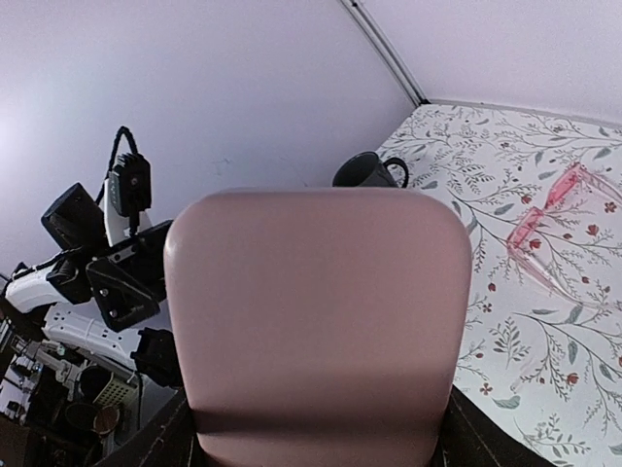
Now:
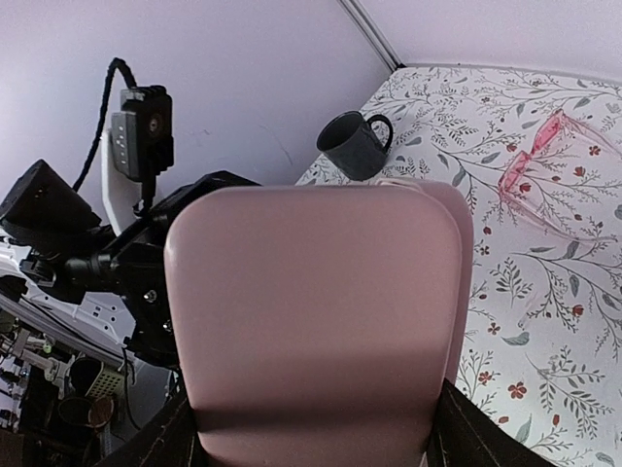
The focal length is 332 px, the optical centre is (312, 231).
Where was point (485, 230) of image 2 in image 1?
[490, 286]
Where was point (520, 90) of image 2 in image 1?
[540, 137]
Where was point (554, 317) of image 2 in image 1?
[547, 383]
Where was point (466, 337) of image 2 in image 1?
hidden
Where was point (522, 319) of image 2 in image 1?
[515, 382]
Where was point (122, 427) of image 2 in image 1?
[126, 436]
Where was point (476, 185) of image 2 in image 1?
[487, 237]
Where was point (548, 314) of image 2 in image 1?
[542, 380]
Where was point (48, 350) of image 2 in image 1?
[61, 353]
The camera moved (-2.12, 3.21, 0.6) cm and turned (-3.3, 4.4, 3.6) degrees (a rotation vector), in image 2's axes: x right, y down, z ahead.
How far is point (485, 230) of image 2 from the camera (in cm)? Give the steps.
Same point in image 1: (490, 286)
Lens distortion: too large to triangulate
Depth by eye: about 35.2 cm
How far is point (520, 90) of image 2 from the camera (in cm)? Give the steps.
Same point in image 1: (540, 137)
Lens distortion: too large to triangulate
Depth by eye: about 41.7 cm
